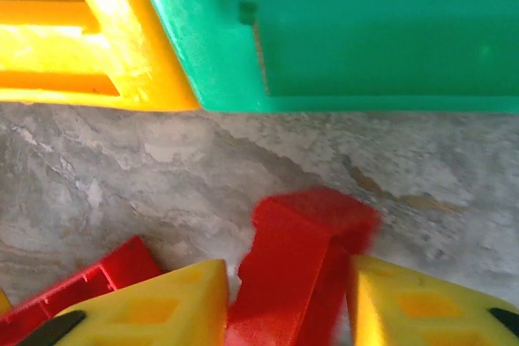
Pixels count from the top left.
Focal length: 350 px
For the jaws to point directly at the yellow block @ (83, 37), the camera frame direction is up.
The horizontal offset in the image from the tool tip to the yellow block @ (83, 37) is 39 mm to the left.
The camera sees the yellow block @ (83, 37) at a depth of 64 mm.
